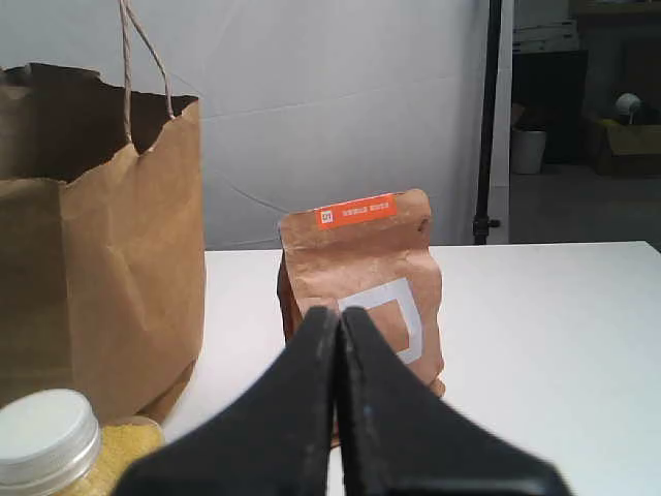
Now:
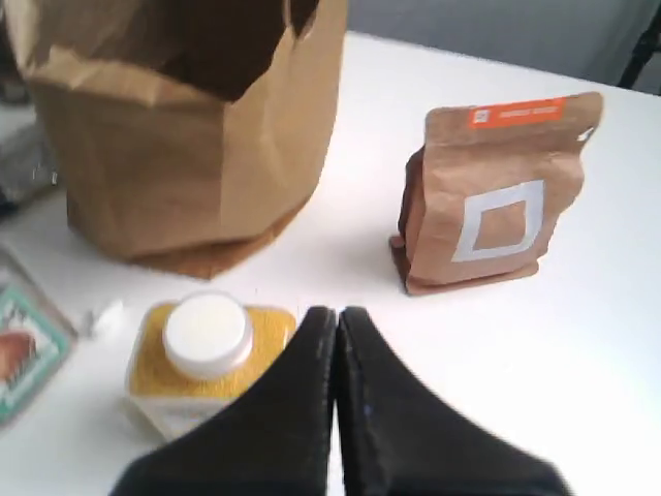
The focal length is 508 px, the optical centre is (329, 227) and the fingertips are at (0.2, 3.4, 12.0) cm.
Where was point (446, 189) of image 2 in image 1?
[317, 294]
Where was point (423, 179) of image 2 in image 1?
[292, 286]
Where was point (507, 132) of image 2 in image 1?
[354, 230]
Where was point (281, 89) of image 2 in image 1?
[126, 197]
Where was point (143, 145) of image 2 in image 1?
out of view
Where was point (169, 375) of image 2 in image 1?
out of view
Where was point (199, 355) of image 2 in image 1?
[29, 451]
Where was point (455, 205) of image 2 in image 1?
[330, 308]
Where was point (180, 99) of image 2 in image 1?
[14, 190]
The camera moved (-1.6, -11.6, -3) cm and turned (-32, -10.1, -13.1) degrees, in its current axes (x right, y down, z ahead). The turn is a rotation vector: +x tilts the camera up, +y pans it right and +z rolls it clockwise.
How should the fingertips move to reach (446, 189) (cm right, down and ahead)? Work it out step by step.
Match in image 1: (317, 294)
Lens distortion: small
Corrected for the turn = (317, 294) rotated by (32, 10.1, 13.1) degrees = (431, 3)
Parallax in y = 3 − 189 = -186 px
Pixels from centre = 3 − 227 = -224 px
Depth = (focal length × move down − pixels from centre × move ahead) / parallax = (508 × (-11.6) − (-224) × (-3)) / (-186) = (-5892.8 − 672) / (-186) = -6564.8 / (-186) = 35.3 cm
Right of the camera = (x − centre x) × depth / focal length = (446 − 329) × 35.3 / 508 = 8.1 cm
Down from the camera = (y − centre y) × depth / focal length = (189 − 227) × 35.3 / 508 = -2.6 cm
Offset = (right, down, depth) − fingertips = (8.1, -2.6, 35.3) − (0.2, 3.4, 12.0) = (7.9, -6.0, 23.3) cm
Between the fingers? no
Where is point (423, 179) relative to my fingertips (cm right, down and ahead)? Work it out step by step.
Match in image 1: (292, 286)
Lens distortion: small
Corrected for the turn = (292, 286) rotated by (32, 10.1, 13.1) degrees = (406, -12)
Parallax in y = -12 − 179 = -191 px
Pixels from centre = -12 − 227 = -239 px
Depth = (focal length × move down − pixels from centre × move ahead) / parallax = (508 × (-11.6) − (-239) × (-3)) / (-191) = (-5892.8 − 717) / (-191) = -6609.8 / (-191) = 34.6 cm
Right of the camera = (x − centre x) × depth / focal length = (423 − 329) × 34.6 / 508 = 6.4 cm
Down from the camera = (y − centre y) × depth / focal length = (179 − 227) × 34.6 / 508 = -3.3 cm
Offset = (right, down, depth) − fingertips = (6.4, -3.3, 34.6) − (0.2, 3.4, 12.0) = (6.2, -6.7, 22.6) cm
Between the fingers? no
